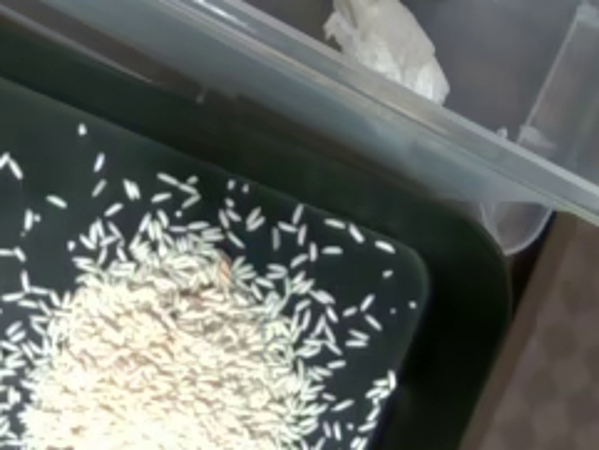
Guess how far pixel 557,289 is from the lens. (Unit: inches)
It's about 11.4 inches away.
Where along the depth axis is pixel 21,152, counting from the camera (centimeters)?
About 25.3 centimeters.
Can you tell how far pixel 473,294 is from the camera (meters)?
That's 0.261 meters.
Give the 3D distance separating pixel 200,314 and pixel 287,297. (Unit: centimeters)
3.0 centimeters
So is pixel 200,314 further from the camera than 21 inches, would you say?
no
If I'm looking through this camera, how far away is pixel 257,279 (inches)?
That's 10.5 inches.
